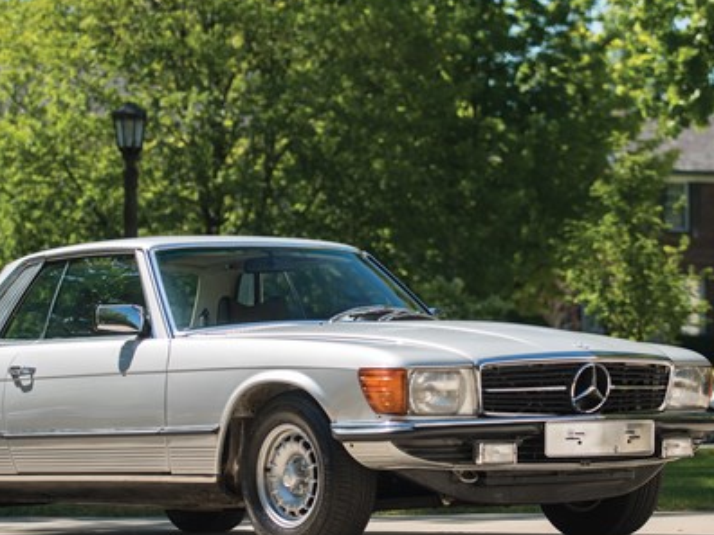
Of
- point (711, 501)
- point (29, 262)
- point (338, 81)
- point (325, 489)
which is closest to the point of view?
point (325, 489)

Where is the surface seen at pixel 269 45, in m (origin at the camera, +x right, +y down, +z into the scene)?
(-1.66, -4.20, 41.87)

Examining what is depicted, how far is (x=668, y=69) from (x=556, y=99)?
204 inches

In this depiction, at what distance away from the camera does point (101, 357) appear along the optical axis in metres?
12.1

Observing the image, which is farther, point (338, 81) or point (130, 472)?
point (338, 81)

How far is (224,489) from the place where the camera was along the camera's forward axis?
37.5ft

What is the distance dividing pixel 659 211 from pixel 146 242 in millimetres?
27950

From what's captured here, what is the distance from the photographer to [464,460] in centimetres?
1065

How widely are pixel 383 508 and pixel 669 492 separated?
283 inches

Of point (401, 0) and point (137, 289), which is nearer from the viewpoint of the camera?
point (137, 289)

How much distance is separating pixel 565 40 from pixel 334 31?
7805mm

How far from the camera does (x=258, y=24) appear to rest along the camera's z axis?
41.4m

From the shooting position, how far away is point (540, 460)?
35.6 feet

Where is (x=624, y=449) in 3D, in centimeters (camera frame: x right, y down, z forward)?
(135, 92, 1115)

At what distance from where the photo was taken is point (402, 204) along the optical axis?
1633 inches

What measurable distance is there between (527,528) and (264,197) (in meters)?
28.3

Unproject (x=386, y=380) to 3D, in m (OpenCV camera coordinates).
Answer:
(0.14, 0.54, 10.55)

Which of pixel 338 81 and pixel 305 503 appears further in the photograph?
pixel 338 81

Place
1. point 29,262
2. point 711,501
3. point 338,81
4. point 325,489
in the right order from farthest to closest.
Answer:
1. point 338,81
2. point 711,501
3. point 29,262
4. point 325,489

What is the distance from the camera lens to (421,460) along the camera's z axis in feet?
34.7

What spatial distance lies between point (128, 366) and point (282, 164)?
30.1 metres

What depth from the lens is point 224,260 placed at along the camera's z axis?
12452 mm

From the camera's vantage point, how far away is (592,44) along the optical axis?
4761 centimetres
